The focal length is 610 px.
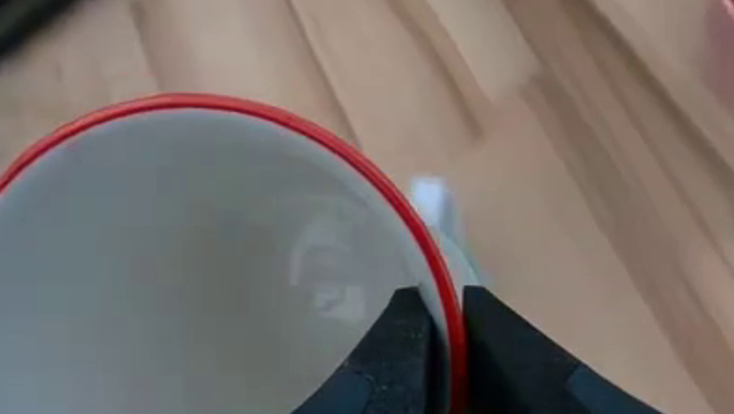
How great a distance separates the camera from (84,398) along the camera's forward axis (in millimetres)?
117

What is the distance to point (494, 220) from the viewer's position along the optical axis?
392 millimetres

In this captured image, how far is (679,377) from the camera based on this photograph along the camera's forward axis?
0.334m

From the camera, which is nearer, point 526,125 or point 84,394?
point 84,394

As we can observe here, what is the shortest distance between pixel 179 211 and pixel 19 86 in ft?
1.869

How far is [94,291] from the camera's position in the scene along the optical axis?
119 mm

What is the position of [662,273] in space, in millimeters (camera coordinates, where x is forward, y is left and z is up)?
(347, -174, -39)

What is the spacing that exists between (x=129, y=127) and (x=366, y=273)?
0.175 ft

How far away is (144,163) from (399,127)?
1.088ft

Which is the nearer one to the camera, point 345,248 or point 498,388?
point 498,388

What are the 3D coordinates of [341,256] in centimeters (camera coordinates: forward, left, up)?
(12.7, 0.5, -1.0)

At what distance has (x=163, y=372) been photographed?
12.9 centimetres

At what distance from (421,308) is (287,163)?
0.036m

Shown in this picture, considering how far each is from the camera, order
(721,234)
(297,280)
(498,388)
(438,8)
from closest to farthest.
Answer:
(498,388) → (297,280) → (721,234) → (438,8)

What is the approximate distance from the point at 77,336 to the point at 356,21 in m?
0.384

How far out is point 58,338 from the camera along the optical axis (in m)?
0.115

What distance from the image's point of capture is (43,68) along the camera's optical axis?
1.914ft

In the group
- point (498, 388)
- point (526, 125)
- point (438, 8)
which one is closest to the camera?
point (498, 388)

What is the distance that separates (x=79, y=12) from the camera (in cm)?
58.1

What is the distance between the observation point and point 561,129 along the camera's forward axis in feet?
1.268

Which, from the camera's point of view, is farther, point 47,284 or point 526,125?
point 526,125

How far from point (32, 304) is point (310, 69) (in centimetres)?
37.9

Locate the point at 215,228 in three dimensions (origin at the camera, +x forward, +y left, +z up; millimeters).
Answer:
(126, 31, -4)
